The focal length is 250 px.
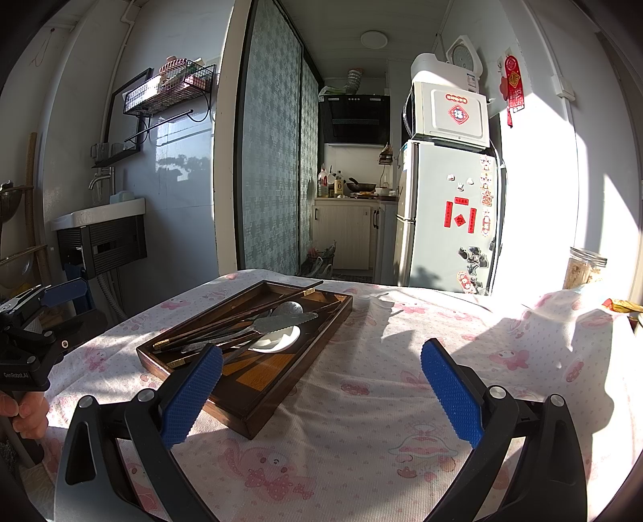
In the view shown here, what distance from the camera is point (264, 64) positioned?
96.6 cm

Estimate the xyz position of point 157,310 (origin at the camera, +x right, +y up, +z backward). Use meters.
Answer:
(-0.304, -0.074, -0.385)

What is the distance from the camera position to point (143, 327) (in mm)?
320

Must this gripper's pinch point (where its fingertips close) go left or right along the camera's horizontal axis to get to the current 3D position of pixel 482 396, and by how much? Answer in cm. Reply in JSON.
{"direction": "right", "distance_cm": 5.1}

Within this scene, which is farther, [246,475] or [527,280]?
[527,280]

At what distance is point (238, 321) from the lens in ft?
1.065

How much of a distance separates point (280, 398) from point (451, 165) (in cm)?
94.2

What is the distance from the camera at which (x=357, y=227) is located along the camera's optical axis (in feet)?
7.329

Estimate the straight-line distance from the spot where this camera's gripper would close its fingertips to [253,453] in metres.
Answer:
0.127

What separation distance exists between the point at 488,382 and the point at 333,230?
6.960 ft

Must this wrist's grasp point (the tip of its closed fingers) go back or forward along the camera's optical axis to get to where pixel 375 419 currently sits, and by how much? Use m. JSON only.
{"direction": "forward", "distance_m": 0.064}

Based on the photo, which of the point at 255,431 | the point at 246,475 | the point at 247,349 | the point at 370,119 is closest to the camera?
the point at 246,475

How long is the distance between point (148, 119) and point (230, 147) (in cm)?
43.8

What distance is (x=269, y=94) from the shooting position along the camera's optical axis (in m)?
1.108

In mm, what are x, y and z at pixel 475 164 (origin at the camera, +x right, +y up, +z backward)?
(599, 413, -756)

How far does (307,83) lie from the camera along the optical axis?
173.9cm

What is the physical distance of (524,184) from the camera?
0.661 metres

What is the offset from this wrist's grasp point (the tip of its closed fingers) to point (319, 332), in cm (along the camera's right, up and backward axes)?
(-0.3, -3.9, -16.7)

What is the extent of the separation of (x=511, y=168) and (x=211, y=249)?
1.220m

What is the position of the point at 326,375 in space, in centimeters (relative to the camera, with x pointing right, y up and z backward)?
(0.7, -11.6, -25.9)

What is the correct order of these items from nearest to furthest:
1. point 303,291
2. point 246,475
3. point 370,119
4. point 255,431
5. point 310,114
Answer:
point 246,475, point 255,431, point 303,291, point 310,114, point 370,119

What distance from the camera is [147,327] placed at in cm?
32.2

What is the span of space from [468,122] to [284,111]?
114.0 cm

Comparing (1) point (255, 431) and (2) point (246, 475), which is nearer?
(2) point (246, 475)

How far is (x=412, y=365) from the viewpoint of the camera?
0.879 ft

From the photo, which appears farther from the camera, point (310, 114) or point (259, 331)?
point (310, 114)

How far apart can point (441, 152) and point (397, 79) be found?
1834 millimetres
